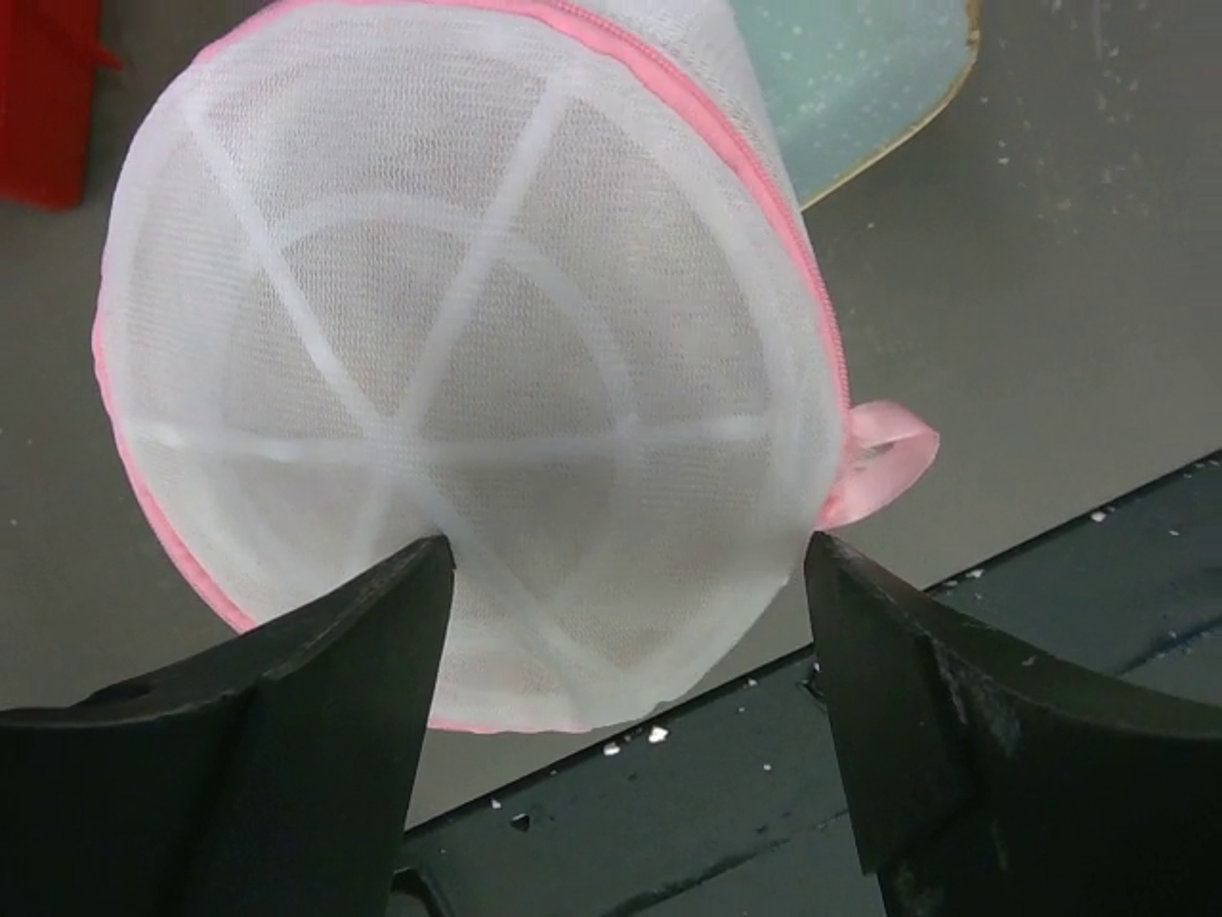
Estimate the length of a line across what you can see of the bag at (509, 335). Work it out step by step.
Actual span: about 14.2 cm
Edges: (145, 512), (793, 198)
Apparent span = sqrt((793 - 145)^2 + (512 - 198)^2) = 720 px
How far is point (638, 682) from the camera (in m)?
0.160
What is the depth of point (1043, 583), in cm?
28.2
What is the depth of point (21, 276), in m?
0.224
